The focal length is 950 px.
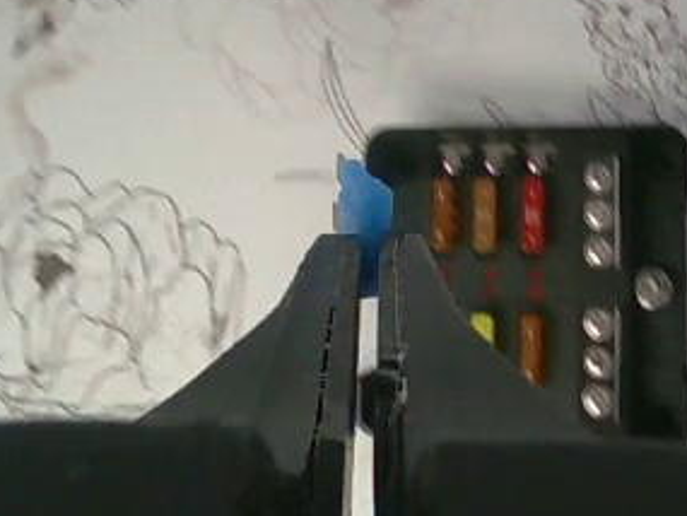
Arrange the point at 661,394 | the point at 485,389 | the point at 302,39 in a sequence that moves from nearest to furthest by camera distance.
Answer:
1. the point at 485,389
2. the point at 661,394
3. the point at 302,39

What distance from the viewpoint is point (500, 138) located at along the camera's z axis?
26.0 cm

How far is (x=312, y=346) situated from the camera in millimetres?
98

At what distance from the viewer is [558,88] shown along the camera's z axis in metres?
0.283

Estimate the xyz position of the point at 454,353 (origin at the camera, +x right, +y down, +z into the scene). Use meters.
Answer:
(0.011, 0.009, 0.097)

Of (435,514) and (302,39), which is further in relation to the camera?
(302,39)

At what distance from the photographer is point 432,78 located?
29.6 centimetres

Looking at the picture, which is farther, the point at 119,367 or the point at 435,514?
the point at 119,367

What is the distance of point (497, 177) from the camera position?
259 millimetres

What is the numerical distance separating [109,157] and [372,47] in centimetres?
10.1

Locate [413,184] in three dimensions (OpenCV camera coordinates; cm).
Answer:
(2.0, -2.1, 26.9)

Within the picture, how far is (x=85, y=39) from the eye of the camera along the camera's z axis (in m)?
0.339

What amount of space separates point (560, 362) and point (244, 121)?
133 millimetres

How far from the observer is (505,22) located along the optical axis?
28.9 centimetres

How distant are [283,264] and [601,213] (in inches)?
4.22

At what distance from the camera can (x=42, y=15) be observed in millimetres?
345

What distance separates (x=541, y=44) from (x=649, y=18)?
0.033m

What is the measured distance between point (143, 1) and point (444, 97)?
4.60 inches

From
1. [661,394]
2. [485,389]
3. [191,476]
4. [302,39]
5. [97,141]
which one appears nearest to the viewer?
[191,476]

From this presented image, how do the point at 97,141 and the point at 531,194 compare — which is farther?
the point at 97,141

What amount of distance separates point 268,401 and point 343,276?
0.128ft

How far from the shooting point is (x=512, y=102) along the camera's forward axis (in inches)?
11.32

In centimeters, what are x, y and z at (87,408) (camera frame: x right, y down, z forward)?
(-8.6, 5.0, 33.2)
